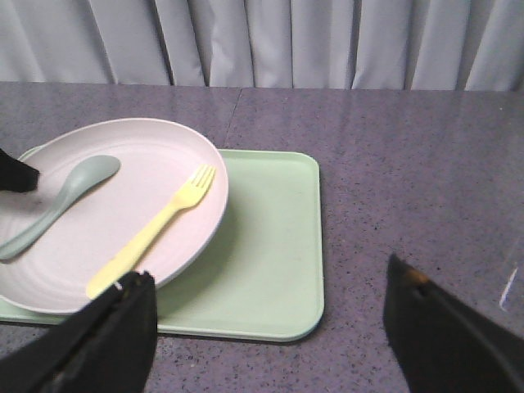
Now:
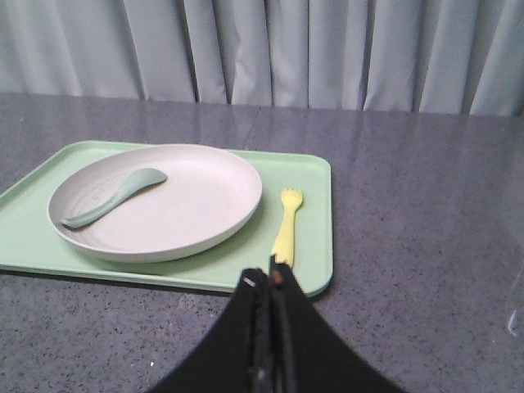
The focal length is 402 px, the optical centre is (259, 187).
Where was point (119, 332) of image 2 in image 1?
hidden
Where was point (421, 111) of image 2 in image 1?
[413, 89]
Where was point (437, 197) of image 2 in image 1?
[433, 198]
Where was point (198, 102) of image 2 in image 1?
[173, 85]
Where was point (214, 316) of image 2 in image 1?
[194, 366]
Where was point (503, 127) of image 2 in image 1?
[501, 105]
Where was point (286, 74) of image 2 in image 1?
[268, 53]
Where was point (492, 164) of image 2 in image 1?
[490, 152]
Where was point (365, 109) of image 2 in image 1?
[354, 88]
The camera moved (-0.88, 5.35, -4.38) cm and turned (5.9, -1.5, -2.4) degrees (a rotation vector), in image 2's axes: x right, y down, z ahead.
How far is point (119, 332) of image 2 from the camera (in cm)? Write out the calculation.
Same point in image 1: hidden, so can't triangulate
Estimated depth: about 31.3 cm
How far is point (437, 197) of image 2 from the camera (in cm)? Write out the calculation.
Same point in image 1: (433, 198)
Lens distortion: small
Corrected for the turn = (433, 198) rotated by (-5.9, 1.5, 2.4) degrees = (446, 248)
Disparity in y = 248 - 197 = 51 px
Pixels from centre = 248 - 187 = 61 px
Depth = (focal length * move down - pixels from centre * move ahead) / disparity = (402 * 5.35 - 61 * (-4.38)) / 51 = (2150.7 - (-267.18)) / 51 = 2417.88 / 51 = 47.4 cm
